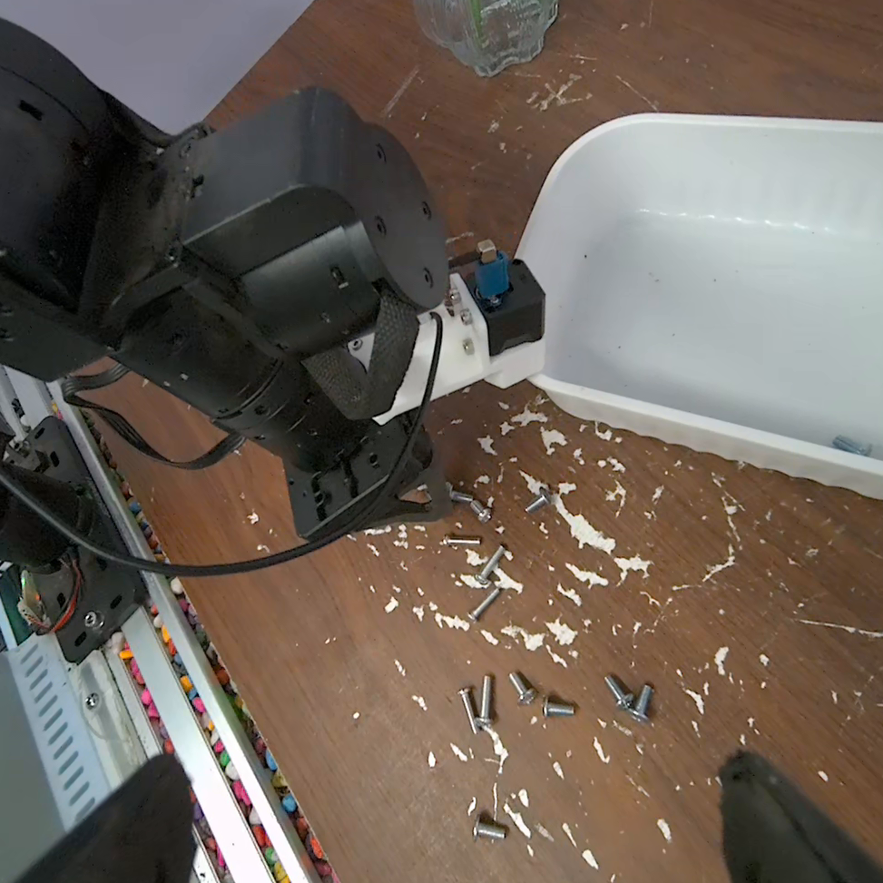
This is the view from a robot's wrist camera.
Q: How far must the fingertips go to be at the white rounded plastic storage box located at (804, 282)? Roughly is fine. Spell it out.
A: Thirty-four centimetres
